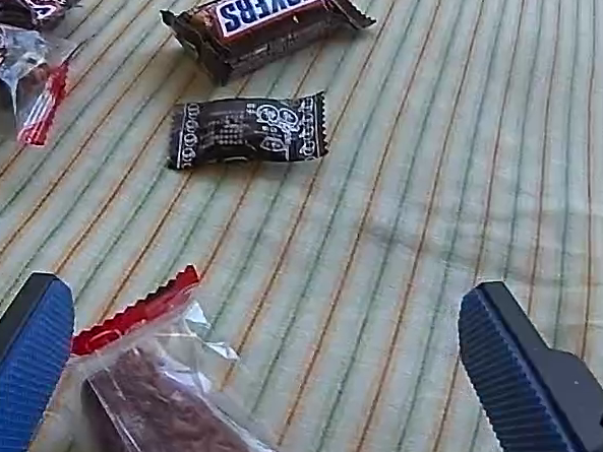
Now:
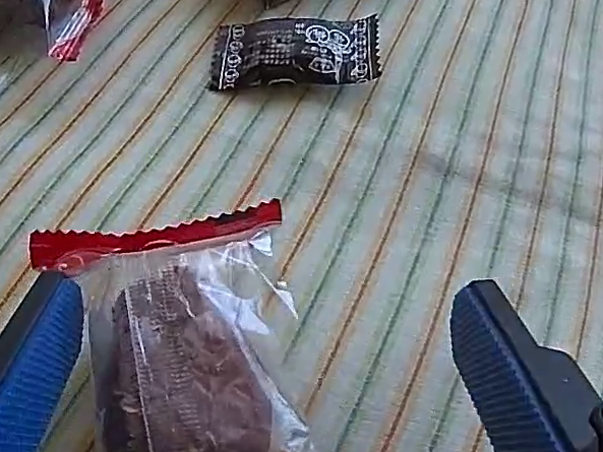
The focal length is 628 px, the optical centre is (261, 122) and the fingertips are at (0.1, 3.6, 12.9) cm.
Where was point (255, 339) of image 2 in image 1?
[223, 402]
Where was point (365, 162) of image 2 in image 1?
[315, 234]
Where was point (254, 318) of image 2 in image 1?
[219, 388]
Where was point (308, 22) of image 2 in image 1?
[258, 102]
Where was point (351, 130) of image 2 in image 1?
[301, 205]
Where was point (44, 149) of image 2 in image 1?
[17, 228]
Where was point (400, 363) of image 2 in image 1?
[352, 418]
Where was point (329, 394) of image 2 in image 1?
[292, 446]
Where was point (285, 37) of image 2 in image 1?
[237, 117]
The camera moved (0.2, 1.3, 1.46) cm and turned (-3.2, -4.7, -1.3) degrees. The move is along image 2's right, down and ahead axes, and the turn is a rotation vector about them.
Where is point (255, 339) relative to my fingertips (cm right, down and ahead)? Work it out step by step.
Match in image 1: (223, 402)
Lens distortion: too large to triangulate
Depth: about 11.2 cm
Right of the camera: about -0.1 cm
Down from the camera: about 4.1 cm
From the fingertips = (right, down, depth) - fingertips = (-0.1, 4.1, 11.2) - (0.1, 3.6, 12.9) = (-0.2, 0.5, -1.7) cm
Between the fingers? yes
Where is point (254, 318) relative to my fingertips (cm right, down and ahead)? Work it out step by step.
Match in image 1: (219, 388)
Lens distortion: too large to triangulate
Depth: about 11.6 cm
Right of the camera: about -0.1 cm
Down from the camera: about 3.8 cm
From the fingertips = (right, down, depth) - fingertips = (-0.1, 3.8, 11.6) - (0.1, 3.6, 12.9) = (-0.2, 0.2, -1.3) cm
Between the fingers? yes
